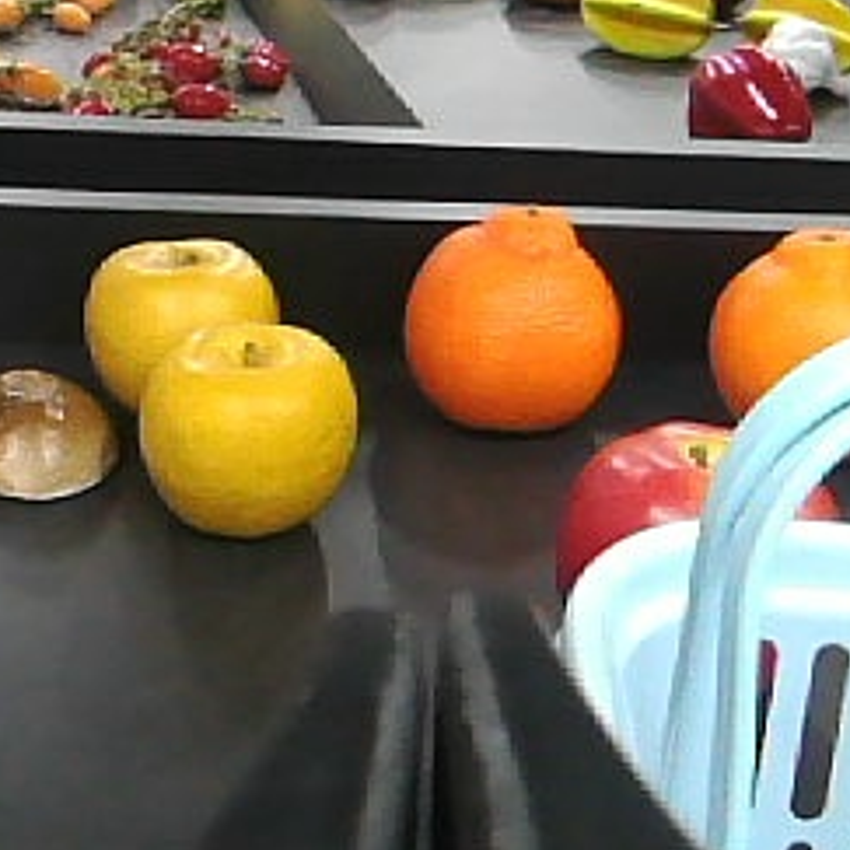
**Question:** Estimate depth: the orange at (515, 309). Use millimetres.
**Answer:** about 725 mm

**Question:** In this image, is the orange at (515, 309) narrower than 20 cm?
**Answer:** yep

